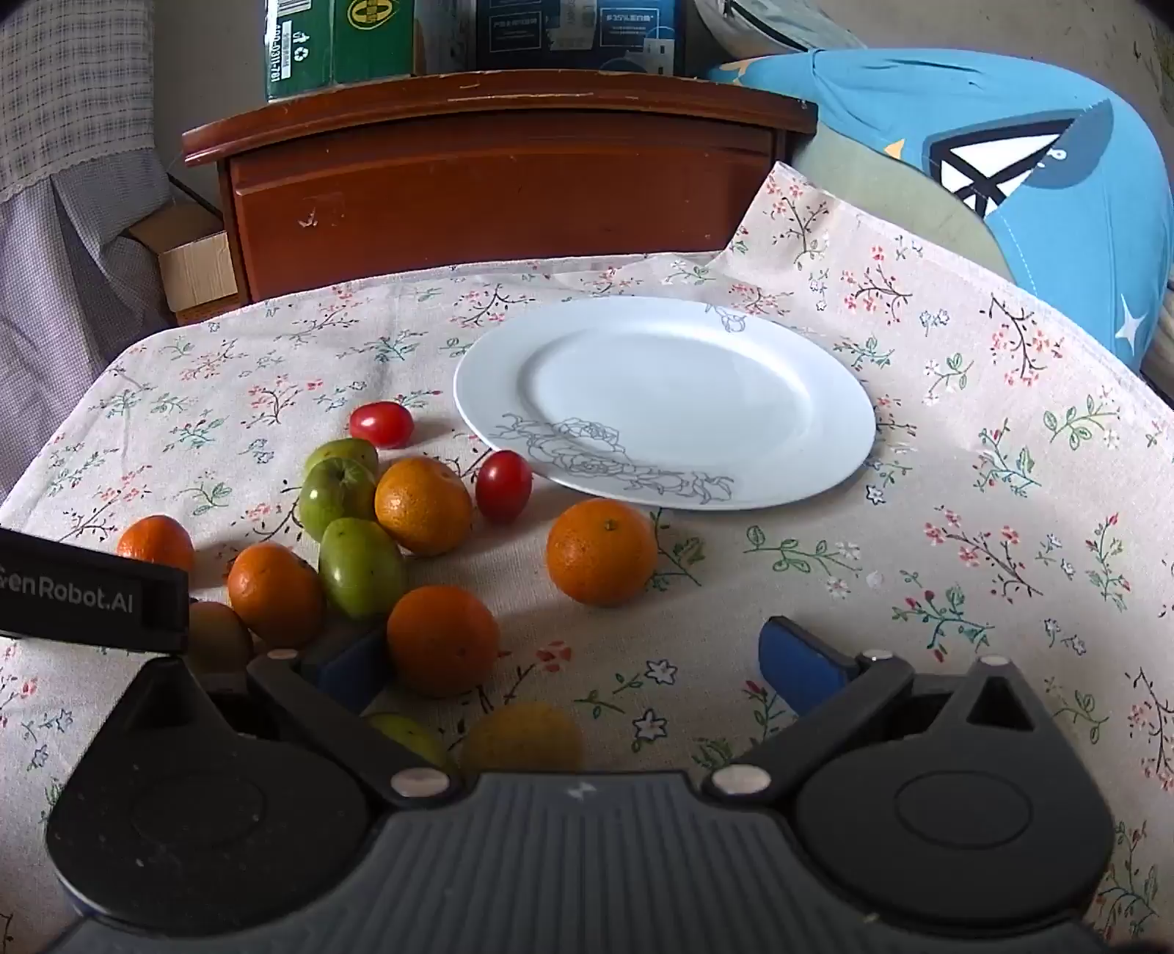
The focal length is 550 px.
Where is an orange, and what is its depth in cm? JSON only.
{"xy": [442, 641], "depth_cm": 13.3}
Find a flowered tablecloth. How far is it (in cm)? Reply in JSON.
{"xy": [954, 412], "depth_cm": 25.5}
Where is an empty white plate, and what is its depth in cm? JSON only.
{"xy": [844, 412], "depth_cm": 24.2}
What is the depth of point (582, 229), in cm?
39.6
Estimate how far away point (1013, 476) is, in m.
0.219
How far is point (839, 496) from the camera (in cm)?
21.0
